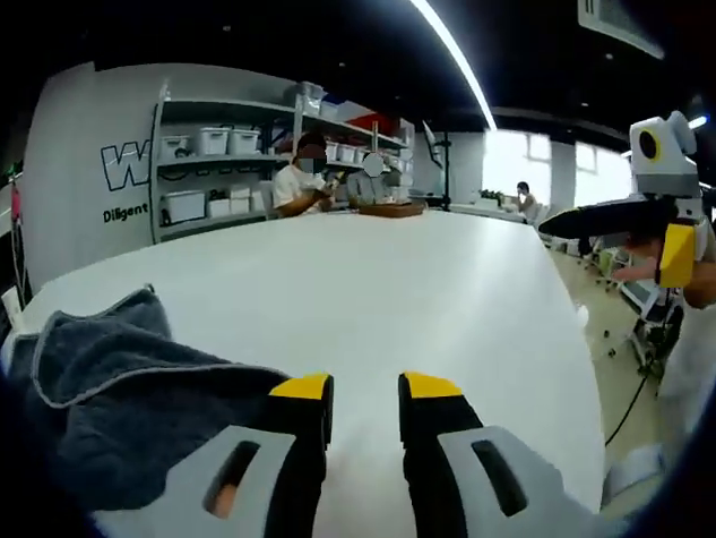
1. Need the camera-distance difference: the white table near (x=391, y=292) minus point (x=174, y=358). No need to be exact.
8 inches
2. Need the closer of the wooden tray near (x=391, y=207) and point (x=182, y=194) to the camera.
the wooden tray near (x=391, y=207)
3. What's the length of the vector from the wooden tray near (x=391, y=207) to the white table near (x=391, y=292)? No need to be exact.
38 inches
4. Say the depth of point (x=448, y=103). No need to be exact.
149 inches
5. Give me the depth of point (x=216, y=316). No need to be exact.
10 inches
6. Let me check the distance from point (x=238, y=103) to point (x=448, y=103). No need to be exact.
162 inches
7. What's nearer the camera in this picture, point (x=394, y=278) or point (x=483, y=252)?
point (x=394, y=278)
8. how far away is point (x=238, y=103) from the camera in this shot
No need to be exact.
65 inches
